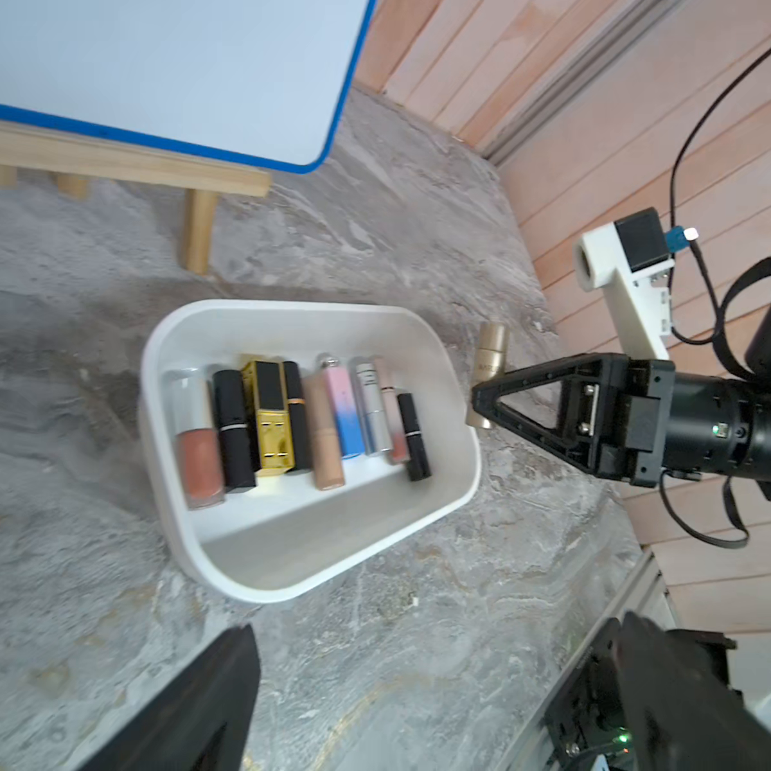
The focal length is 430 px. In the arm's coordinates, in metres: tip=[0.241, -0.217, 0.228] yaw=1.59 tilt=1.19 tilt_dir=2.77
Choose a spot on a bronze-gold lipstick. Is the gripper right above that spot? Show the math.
Bronze-gold lipstick: at (491, 347)
Spot straight below the gripper: (157, 665)
Offset right in the image ~ 0.098 m
Offset up in the image ~ 0.159 m
Image right, in the arm's axes = (cos(yaw), sin(yaw)) = (cos(1.59), sin(1.59)) = (-0.019, 1.000)
Image up, in the arm's axes = (-sin(yaw), cos(yaw)) = (-1.000, -0.019)
Move = offset right * image right + offset up * image up = 0.098 * (-0.019, 1.000) + 0.159 * (-1.000, -0.019) = (-0.161, 0.095) m
New position = tip + move = (0.241, -0.217) + (-0.161, 0.095) = (0.080, -0.122) m
Distance to move = sqrt((-0.161)**2 + 0.095**2) = 0.187 m
Lined up (within 0.02 m)? 0.187 >= 0.02, so no
